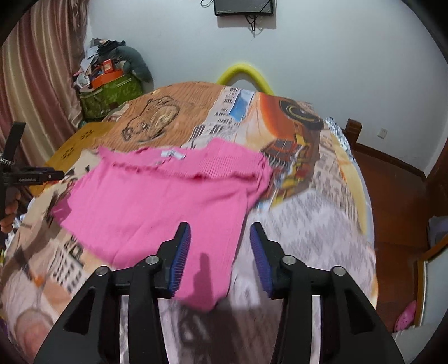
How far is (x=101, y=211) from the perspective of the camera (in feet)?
0.72

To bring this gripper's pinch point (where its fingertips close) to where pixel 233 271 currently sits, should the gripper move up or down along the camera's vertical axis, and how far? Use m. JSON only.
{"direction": "down", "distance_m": 0.051}

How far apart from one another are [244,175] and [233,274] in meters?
0.13

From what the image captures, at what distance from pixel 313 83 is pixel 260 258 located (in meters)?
1.33

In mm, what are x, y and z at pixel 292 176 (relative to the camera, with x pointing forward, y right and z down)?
(239, 109, -14)

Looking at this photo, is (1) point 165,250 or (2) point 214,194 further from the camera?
(2) point 214,194

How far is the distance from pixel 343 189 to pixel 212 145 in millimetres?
246

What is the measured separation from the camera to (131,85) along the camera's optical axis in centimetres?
123.3

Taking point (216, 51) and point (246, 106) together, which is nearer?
point (246, 106)

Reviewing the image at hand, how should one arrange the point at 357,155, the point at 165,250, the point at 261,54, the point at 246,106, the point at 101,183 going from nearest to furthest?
1. the point at 165,250
2. the point at 101,183
3. the point at 246,106
4. the point at 261,54
5. the point at 357,155

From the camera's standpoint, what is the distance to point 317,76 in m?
0.89

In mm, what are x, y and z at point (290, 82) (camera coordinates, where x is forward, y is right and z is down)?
(1011, 525, -760)

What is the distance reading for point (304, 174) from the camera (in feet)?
0.88

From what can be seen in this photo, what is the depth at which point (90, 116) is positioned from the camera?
49.52 inches

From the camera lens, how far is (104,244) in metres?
0.18

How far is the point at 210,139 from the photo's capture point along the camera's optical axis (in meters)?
0.34

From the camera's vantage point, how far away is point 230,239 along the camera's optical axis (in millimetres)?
181

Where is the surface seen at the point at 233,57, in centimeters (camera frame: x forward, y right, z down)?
(101.0, 10.7, -94.8)

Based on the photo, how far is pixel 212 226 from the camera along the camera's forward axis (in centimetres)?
19.4

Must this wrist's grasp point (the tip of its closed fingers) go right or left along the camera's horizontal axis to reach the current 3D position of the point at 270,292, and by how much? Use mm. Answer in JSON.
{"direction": "right", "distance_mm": 22}

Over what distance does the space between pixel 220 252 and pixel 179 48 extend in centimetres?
149.6

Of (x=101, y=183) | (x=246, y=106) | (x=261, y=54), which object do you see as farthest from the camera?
(x=261, y=54)

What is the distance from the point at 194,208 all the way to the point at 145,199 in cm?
7.9

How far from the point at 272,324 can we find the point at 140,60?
1.73 meters

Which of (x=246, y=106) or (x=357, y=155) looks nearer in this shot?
(x=246, y=106)

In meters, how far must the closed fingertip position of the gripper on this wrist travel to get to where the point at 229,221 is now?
0.07

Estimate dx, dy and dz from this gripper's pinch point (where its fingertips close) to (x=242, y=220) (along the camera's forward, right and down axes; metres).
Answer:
(0.066, 0.027, 0.003)
